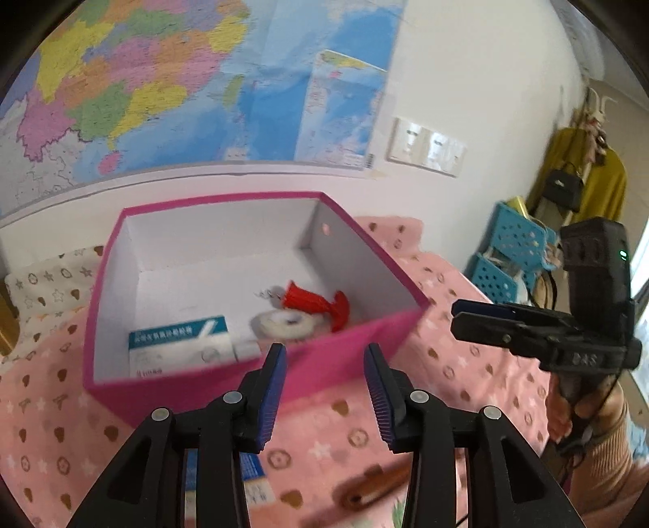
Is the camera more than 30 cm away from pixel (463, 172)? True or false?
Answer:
True
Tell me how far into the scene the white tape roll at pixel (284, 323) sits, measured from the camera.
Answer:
26.5 cm
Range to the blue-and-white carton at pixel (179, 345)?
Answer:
22.0 cm
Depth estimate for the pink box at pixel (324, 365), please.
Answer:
19.5 cm
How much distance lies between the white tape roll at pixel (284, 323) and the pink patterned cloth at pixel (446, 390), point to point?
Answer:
21.5 cm
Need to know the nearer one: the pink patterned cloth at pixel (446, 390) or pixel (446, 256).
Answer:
The pink patterned cloth at pixel (446, 390)
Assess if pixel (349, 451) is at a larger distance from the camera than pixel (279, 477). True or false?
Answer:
True
